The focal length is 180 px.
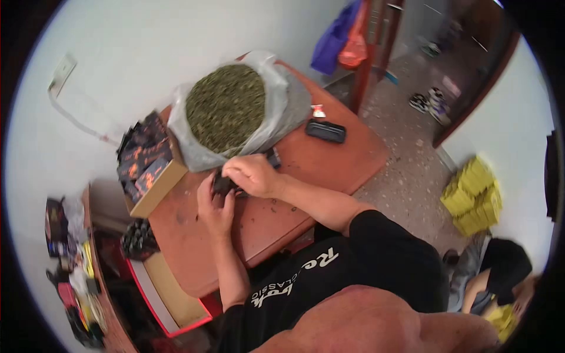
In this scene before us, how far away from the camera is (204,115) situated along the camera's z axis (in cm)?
42.1

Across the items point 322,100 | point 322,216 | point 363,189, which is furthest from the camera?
point 363,189

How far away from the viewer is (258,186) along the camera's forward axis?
1.088 feet

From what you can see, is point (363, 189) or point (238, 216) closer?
point (238, 216)

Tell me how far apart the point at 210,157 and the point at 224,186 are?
83 millimetres

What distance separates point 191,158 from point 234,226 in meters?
0.22

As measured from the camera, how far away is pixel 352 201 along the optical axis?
0.39 meters

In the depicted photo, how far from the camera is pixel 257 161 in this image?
328 millimetres

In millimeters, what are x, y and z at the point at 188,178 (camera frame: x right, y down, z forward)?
(-305, 8, 525)

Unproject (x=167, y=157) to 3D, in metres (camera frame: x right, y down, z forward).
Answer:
(-0.405, -0.062, 0.536)

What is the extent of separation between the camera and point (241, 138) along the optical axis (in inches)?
18.12

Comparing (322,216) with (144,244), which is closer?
(322,216)

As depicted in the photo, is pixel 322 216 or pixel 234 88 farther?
pixel 234 88

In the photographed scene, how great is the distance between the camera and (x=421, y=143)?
4.122 feet

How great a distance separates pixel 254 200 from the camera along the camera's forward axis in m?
0.46

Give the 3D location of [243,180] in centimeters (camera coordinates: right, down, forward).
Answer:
(-7.2, 1.0, 32.3)

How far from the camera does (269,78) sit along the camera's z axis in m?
0.40

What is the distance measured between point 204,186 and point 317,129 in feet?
1.08

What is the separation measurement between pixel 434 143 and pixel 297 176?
1603mm

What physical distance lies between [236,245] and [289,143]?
308 millimetres

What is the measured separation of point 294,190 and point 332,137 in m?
0.21

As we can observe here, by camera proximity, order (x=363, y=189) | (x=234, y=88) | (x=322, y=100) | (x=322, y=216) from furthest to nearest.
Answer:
(x=363, y=189)
(x=322, y=100)
(x=234, y=88)
(x=322, y=216)

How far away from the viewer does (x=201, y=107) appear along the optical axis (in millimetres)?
414
